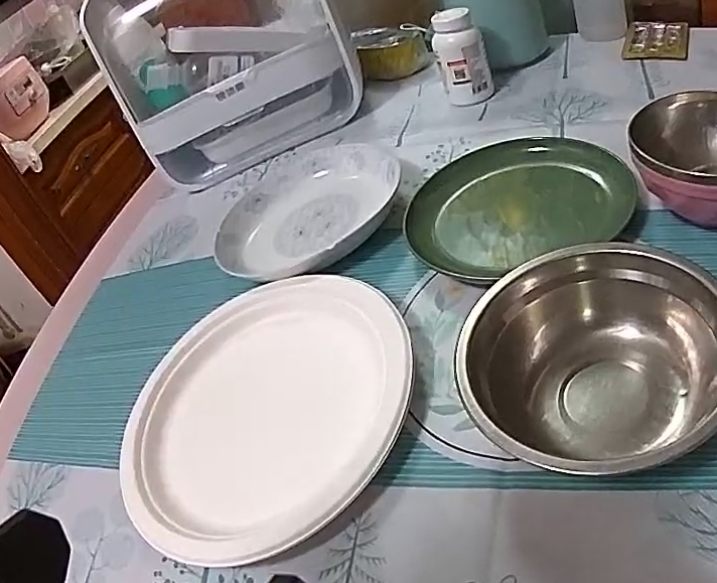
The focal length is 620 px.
In terms of distance to the camera, between the spot at pixel [656, 49] and the spot at pixel [630, 393] the larger belongs to the spot at pixel [656, 49].
When the spot at pixel [564, 489] and the spot at pixel [59, 413] are compared by distance to the camera, the closer is the spot at pixel [564, 489].
The spot at pixel [607, 202] and the spot at pixel [630, 393] sit about six inches from each other.
